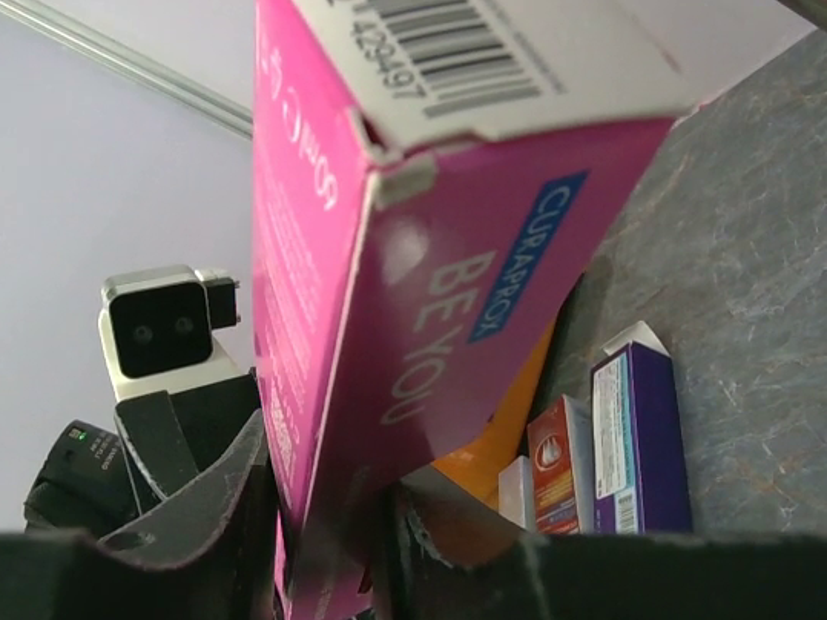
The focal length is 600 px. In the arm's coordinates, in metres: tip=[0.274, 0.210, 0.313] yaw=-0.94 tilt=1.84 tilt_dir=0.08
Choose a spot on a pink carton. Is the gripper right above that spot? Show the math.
Pink carton: at (461, 123)
Going straight down, the gripper lands: right of the image
Error right in the image ~ 0.061 m (measured in the arm's xy plane; from this camera angle, the point appears left of the landing spot)
Error up in the image ~ -0.086 m
Image right, in the arm's axes = (cos(yaw), sin(yaw)) = (cos(-0.94), sin(-0.94)) = (0.590, -0.808)
Image up, in the arm's axes = (-sin(yaw), cos(yaw)) = (0.808, 0.590)
Move = error right * image right + error up * image up = 0.061 * (0.590, -0.808) + (-0.086) * (0.808, 0.590) = (-0.033, -0.100) m
Goal = tip + move = (0.274, 0.210) + (-0.033, -0.100) = (0.241, 0.110) m
Distance to move = sqrt((-0.033)**2 + (-0.100)**2) = 0.105 m
Lined up (within 0.02 m)? 0.105 >= 0.02, so no
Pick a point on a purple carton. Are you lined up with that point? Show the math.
Purple carton: at (640, 471)
Going straight down, the gripper lands: right of the image
Error right in the image ~ -0.021 m
Error up in the image ~ 0.237 m
Image right, in the arm's axes = (cos(yaw), sin(yaw)) = (cos(-0.94), sin(-0.94)) = (0.590, -0.808)
Image up, in the arm's axes = (-sin(yaw), cos(yaw)) = (0.808, 0.590)
Move = error right * image right + error up * image up = -0.021 * (0.590, -0.808) + 0.237 * (0.808, 0.590) = (0.179, 0.157) m
Goal = tip + move = (0.274, 0.210) + (0.179, 0.157) = (0.453, 0.367) m
Distance to move = sqrt(0.179**2 + 0.157**2) = 0.238 m
Lined up (within 0.02 m)? 0.238 >= 0.02, so no
